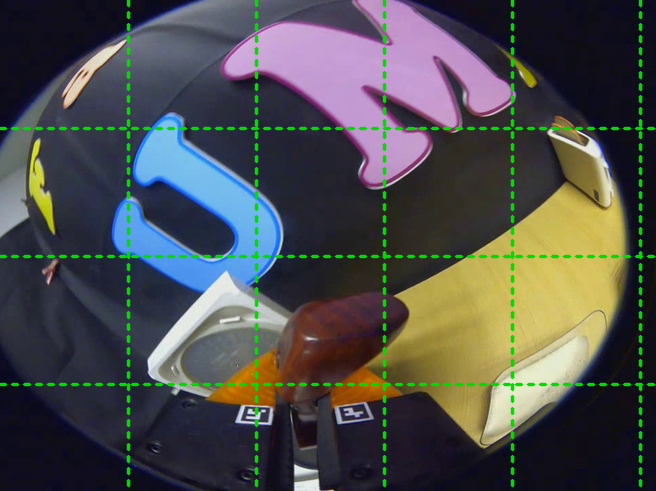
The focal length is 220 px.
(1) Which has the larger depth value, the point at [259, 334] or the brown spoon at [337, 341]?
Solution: The farther one is the point at [259, 334].
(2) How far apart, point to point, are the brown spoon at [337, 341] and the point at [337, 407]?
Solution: That's roughly 40 millimetres.
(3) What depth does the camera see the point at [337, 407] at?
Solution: Roughly 63 millimetres from the viewpoint.
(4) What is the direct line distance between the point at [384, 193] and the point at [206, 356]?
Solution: Somewhere around 337 millimetres.
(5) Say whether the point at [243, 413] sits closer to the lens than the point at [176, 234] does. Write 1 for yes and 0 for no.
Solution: 1
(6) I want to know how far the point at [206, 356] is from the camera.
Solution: I'd say 207 millimetres.
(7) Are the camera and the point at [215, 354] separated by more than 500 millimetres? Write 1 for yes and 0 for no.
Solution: 0
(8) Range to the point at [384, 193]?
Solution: 289 millimetres.
